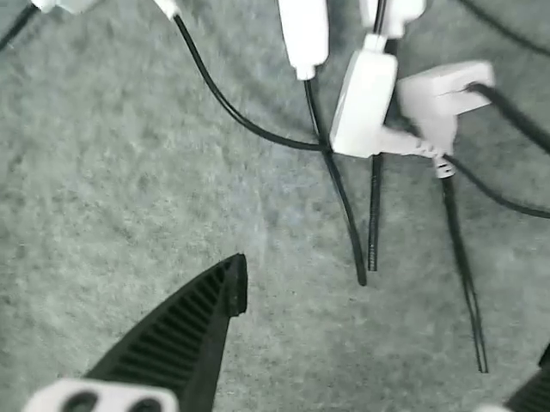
Question: Of point (218, 57) and point (461, 389), which has the smaller depth?
Answer: That's point (218, 57).

Question: Of the slim white connector seen at (305, 35) and point (246, 202), which has the smaller depth?
Answer: That's the slim white connector seen at (305, 35).

Question: Of the white rectangular socket block seen at (365, 102) and point (454, 334), which has the smaller depth?
Answer: That's the white rectangular socket block seen at (365, 102).

Question: Of point (503, 382) and point (221, 152), which has the smaller depth?
Answer: That's point (221, 152).

Question: Tell me the distance from the camera to point (296, 141). (in inches)
Answer: Point (296, 141) sits about 8.4 inches away.

Question: How far would I have to move to get from the slim white connector seen at (305, 35) to the white rectangular socket block seen at (365, 102) in a straight line, in inches?
Answer: They're about 1.7 inches apart.

